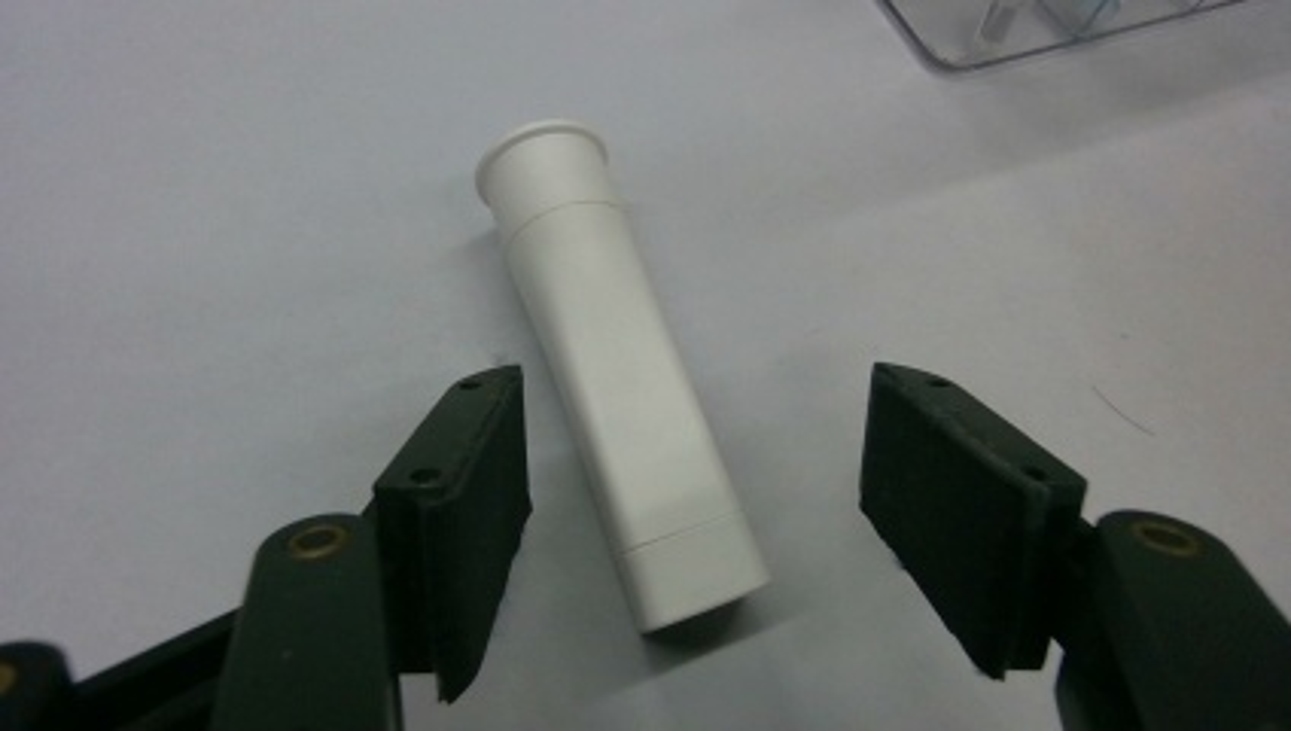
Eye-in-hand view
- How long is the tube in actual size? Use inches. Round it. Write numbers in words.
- three inches
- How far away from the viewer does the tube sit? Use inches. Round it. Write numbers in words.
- four inches
